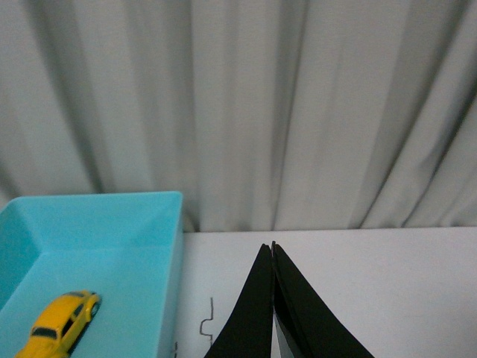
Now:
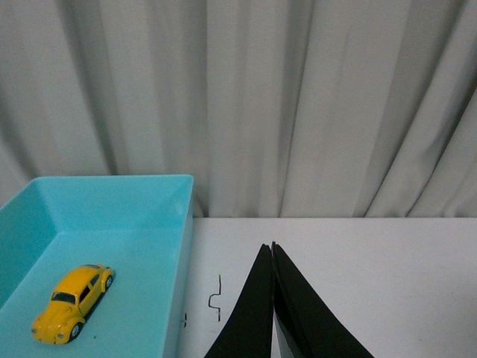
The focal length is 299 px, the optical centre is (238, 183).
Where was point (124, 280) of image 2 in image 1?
[110, 305]
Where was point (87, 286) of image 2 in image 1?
[70, 318]
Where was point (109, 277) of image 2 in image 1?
[95, 304]
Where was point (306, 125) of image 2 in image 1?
[300, 138]
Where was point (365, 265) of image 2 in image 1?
[362, 281]
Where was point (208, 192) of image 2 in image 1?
[198, 206]
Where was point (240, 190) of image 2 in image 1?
[232, 204]
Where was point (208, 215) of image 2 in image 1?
[199, 229]
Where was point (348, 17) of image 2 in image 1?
[342, 27]
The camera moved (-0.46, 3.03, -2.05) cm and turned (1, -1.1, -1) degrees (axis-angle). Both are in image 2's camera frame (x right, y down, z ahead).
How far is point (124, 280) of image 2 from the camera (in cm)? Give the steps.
Same point in image 1: (110, 305)
Lens distortion: small
Corrected for the turn = (110, 305) rotated by (-1, 1.1, 1) degrees = (114, 308)
Parallax in y = 308 − 280 = 28 px
Pixels from centre = 308 − 183 = 125 px
Depth = (focal length × move down − pixels from centre × move ahead) / parallax = (299 × 3.03 − 125 × (-2.05)) / 28 = (905.97 − (-256.25)) / 28 = 1162.22 / 28 = 41.5 cm
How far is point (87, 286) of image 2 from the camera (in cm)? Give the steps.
Same point in image 1: (70, 318)
Lens distortion: small
Corrected for the turn = (70, 318) rotated by (-1, 1.1, 1) degrees = (74, 320)
Parallax in y = 320 − 286 = 34 px
Pixels from centre = 320 − 183 = 137 px
Depth = (focal length × move down − pixels from centre × move ahead) / parallax = (299 × 3.03 − 137 × (-2.05)) / 34 = (905.97 − (-280.85)) / 34 = 1186.82 / 34 = 34.9 cm
